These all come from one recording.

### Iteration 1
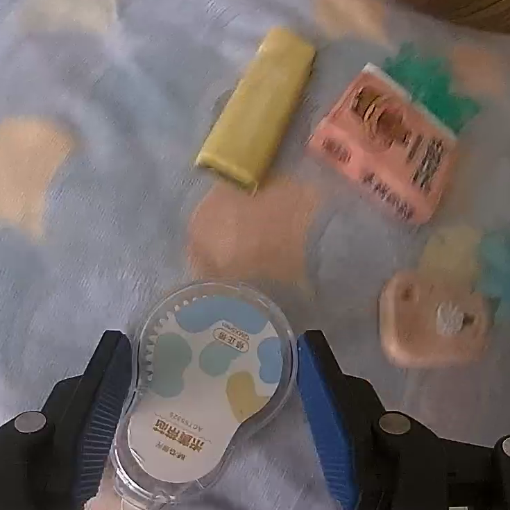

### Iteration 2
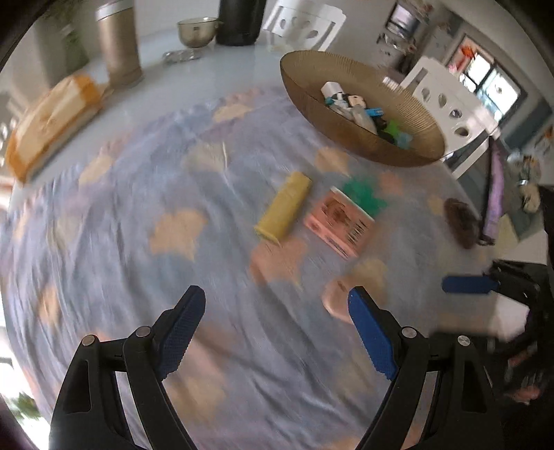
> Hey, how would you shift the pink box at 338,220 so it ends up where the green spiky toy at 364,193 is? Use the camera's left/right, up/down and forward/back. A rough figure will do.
right 4cm, up 3cm and forward 3cm
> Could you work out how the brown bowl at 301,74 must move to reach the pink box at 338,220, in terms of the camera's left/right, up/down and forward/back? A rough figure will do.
right 2cm, down 24cm and back 8cm
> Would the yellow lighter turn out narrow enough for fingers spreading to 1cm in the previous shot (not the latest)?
no
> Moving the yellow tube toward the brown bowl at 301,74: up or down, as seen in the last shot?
up
